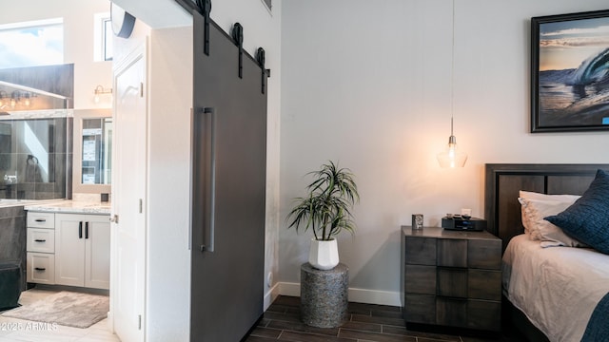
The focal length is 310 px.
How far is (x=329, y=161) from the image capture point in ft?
10.4

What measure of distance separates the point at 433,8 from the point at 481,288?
2577 millimetres

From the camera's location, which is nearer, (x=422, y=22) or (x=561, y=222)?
(x=561, y=222)

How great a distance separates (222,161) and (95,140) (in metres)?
2.74

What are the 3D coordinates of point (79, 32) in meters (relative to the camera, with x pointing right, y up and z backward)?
(-2.79, 1.72, -3.79)

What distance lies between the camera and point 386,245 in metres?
3.06

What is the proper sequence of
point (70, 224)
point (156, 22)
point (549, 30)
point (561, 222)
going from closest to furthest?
point (156, 22)
point (561, 222)
point (549, 30)
point (70, 224)

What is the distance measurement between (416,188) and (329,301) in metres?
1.35

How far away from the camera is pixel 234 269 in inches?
83.5

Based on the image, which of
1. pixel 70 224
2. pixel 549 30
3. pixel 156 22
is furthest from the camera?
pixel 70 224

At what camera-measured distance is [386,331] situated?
249 cm

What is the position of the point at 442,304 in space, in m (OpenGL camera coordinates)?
(1.10, -1.06, -2.42)

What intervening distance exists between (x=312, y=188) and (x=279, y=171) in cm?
40

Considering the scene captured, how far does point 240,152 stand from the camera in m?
2.19

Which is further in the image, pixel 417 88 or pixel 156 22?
pixel 417 88

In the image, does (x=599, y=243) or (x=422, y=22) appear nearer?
(x=599, y=243)

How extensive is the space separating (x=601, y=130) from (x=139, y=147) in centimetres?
374

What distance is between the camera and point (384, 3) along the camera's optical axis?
3.06 meters

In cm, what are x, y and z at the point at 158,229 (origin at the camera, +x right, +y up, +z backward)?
(-86, -34, -180)

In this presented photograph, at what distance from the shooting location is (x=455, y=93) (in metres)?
2.94

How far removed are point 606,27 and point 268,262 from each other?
3.69 m

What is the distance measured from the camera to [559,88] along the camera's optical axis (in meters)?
2.73

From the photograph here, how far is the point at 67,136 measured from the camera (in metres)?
3.81
